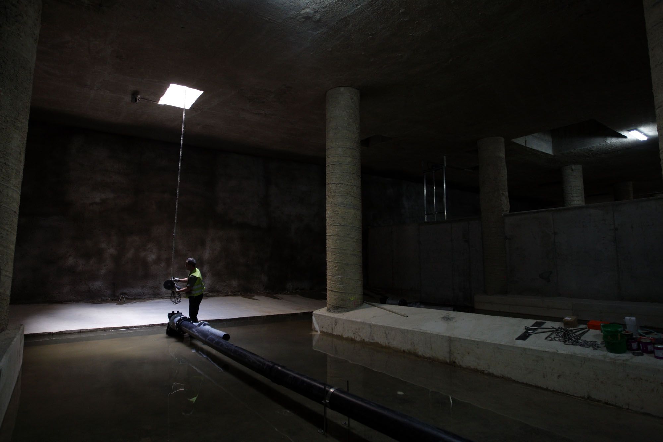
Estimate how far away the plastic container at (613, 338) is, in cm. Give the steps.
Opposite edges: (613, 323), (613, 353)
Real span ≈ 34.1 cm
Apparent span = 353 - 323 = 30 px
Focal length ≈ 370 px
Distance from the camera = focal length * real span / apparent span = 370 * 34.1 / 30 = 420.6 cm
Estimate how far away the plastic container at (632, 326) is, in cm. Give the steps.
Opposite edges: (630, 316), (634, 336)
Real span ≈ 25.0 cm
Apparent span = sqrt((634 - 630)^2 + (336 - 316)^2) = 20 px
Distance from the camera = focal length * real span / apparent span = 370 * 25.0 / 20 = 462.5 cm
